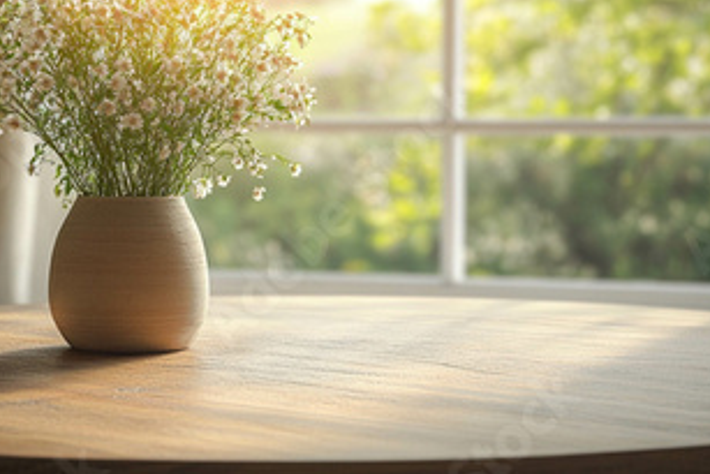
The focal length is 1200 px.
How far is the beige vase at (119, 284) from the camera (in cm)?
136.9
